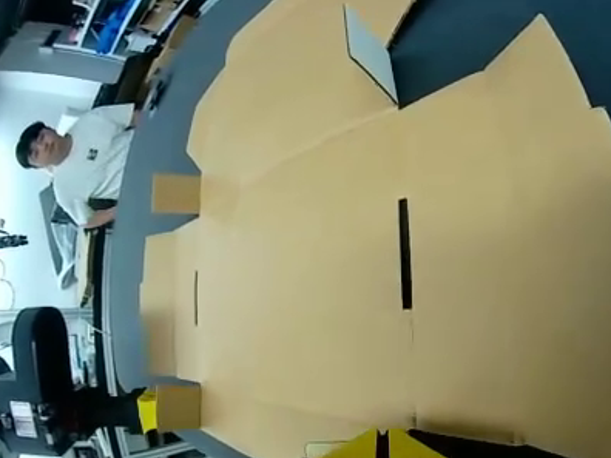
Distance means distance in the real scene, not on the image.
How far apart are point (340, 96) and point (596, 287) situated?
155mm

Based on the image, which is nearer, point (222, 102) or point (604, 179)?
point (604, 179)

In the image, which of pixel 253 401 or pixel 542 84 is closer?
pixel 542 84

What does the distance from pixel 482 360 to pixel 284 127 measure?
17.4cm

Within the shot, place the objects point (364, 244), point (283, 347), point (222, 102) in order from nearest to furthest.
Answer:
point (364, 244) < point (283, 347) < point (222, 102)

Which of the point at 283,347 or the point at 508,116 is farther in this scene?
the point at 283,347

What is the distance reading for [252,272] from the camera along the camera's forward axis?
19.7 centimetres

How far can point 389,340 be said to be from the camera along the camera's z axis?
12.0 centimetres

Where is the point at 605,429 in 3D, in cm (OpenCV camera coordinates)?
(9.1, 5.7, 5.3)

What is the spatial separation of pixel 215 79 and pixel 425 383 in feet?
1.175

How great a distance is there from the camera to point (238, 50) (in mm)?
312

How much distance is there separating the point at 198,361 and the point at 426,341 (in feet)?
0.645

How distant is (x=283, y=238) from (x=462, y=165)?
0.336 feet

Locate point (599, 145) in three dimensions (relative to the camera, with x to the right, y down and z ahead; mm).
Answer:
(94, -37, 75)

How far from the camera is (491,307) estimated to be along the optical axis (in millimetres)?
93

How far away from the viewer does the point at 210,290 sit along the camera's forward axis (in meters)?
0.235

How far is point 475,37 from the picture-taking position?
12.0 cm

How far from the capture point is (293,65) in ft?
0.716

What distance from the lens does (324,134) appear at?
6.85 inches

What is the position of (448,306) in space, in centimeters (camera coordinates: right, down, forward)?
(5.1, 2.7, 10.5)

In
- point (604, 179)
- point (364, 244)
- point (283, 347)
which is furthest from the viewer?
point (283, 347)

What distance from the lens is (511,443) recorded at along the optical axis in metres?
0.075

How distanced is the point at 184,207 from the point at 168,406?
0.520 ft
